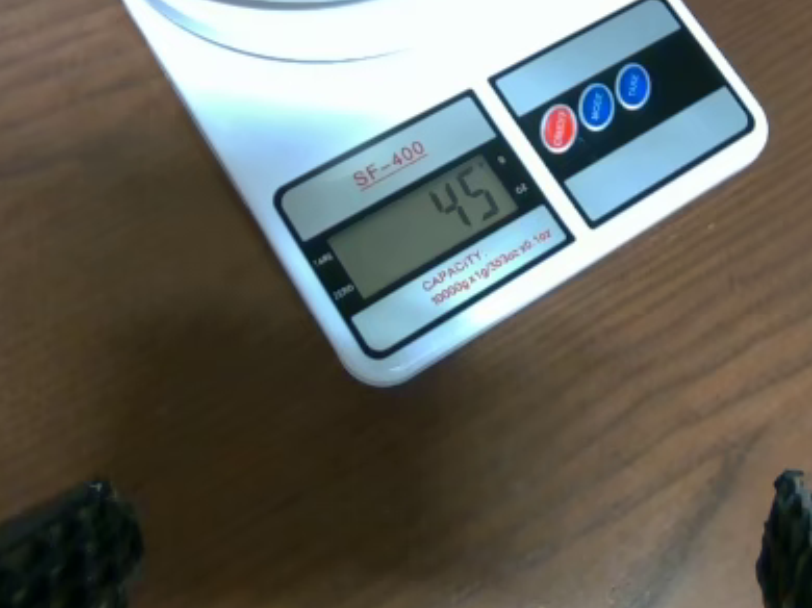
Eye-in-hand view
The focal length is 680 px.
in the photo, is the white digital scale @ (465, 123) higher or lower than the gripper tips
higher
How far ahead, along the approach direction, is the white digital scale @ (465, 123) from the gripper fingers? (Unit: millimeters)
128
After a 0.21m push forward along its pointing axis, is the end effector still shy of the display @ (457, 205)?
no
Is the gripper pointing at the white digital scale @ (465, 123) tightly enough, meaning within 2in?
yes
